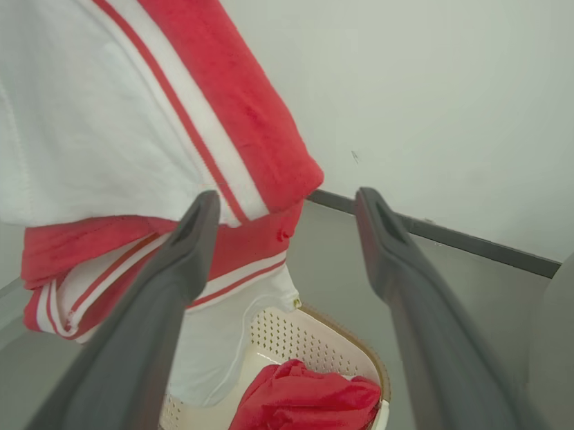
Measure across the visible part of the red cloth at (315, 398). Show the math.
Actual size ≈ 17.8 cm
Opposite edges: (242, 398), (380, 398)
Size in pixels = 380 − 242 = 138 px
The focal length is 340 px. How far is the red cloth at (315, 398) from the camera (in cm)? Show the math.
Distance from the camera = focal length × actual size / size in pixels = 340 × 17.8 / 138 = 43.9 cm
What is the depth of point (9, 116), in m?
0.160
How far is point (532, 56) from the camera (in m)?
0.560
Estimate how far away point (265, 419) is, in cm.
43.9
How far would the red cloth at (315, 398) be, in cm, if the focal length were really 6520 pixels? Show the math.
Distance from the camera = focal length × actual size / size in pixels = 6520 × 17.8 / 138 = 841.0 cm
